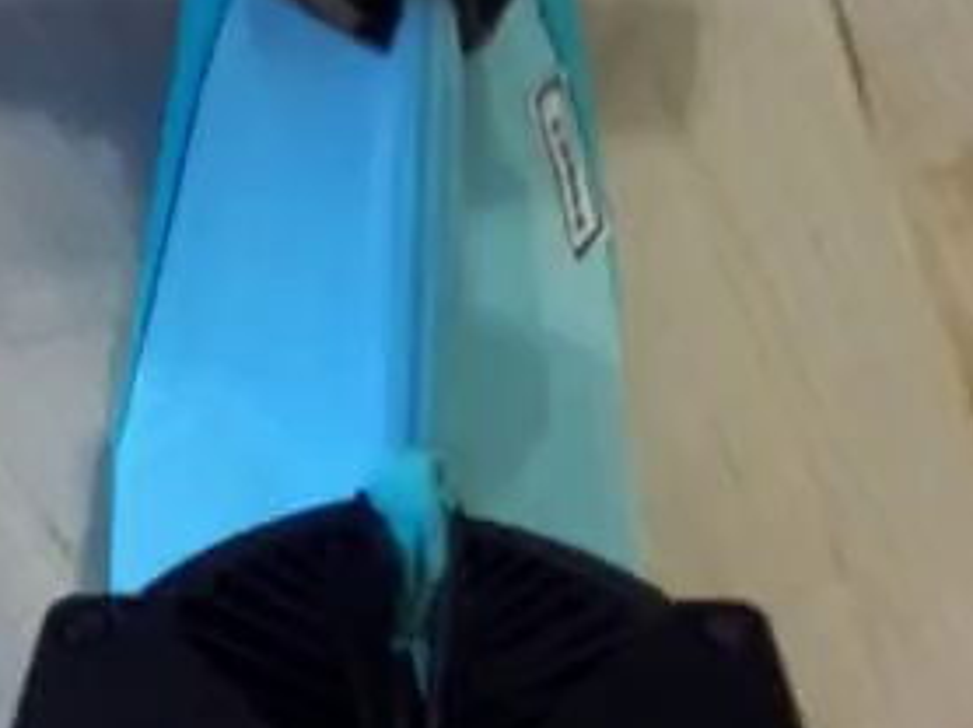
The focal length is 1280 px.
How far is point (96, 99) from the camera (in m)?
0.262
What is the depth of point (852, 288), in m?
0.307
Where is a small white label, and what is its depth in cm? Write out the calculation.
Position in the image: (547, 106)
Endpoints: (546, 80), (592, 245)
Size in the image = sqrt((592 - 546)^2 + (245 - 80)^2) = 171 px
Real size: about 3.1 cm
Distance from the camera = focal length * real size / size in the image = 1280 * 3.1 / 171 = 23.2 cm
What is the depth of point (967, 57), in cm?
29.4
